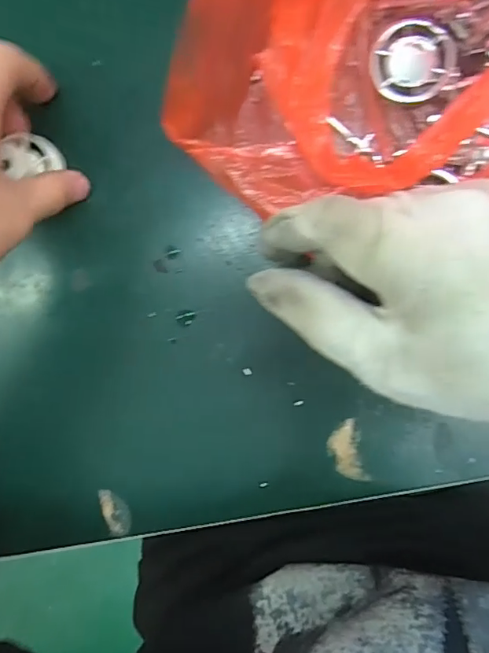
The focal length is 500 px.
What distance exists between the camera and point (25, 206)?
23.1cm

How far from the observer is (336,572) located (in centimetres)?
32.5

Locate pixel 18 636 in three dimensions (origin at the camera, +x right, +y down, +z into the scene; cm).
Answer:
(-54.0, 73.9, 119.4)

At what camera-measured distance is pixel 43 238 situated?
0.295m

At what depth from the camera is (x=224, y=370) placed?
28.9cm

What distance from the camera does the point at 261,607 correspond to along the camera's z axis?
334 millimetres

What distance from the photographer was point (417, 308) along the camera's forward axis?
6.36 inches

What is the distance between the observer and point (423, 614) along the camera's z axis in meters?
0.262

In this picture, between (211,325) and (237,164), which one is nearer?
(237,164)

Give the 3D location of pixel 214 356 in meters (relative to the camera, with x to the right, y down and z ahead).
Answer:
(-0.017, 0.017, 0.288)

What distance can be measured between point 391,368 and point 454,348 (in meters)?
0.023

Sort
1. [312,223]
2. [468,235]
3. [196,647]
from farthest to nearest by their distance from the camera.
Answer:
[196,647]
[312,223]
[468,235]

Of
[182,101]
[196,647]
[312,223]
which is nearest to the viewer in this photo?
[312,223]

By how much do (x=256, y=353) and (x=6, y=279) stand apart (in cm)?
16.1

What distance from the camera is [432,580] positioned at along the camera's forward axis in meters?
0.278

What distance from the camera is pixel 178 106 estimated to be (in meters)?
0.231

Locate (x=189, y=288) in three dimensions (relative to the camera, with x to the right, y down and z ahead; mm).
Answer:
(-31, -22, 285)

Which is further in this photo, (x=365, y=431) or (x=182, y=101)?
(x=365, y=431)

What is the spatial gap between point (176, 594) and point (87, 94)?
1.230 feet

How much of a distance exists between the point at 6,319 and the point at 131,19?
19.1 centimetres

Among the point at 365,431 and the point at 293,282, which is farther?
the point at 365,431

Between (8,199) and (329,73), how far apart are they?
5.88 inches

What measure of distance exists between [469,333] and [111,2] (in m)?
0.255
